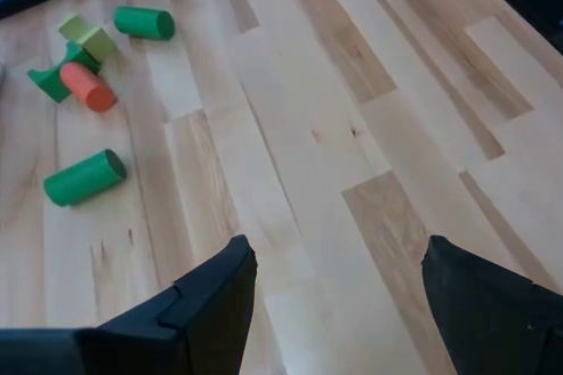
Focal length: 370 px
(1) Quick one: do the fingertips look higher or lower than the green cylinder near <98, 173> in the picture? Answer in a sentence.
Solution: The fingertips are lower in the picture.
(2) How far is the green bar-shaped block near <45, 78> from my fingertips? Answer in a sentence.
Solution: Distance from the claw tips to the green bar-shaped block near <45, 78> is estimated at 0.418m.
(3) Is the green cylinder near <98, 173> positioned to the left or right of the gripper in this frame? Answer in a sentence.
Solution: To center on the green cylinder near <98, 173>, the arm must translate left.
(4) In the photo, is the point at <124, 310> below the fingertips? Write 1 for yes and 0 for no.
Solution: 1.
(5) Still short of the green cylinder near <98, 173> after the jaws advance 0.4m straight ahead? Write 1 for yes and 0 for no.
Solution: 0
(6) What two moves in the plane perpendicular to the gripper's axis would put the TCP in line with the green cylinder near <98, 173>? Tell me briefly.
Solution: The gripper should go 0.192m to the left and 0.040m down.
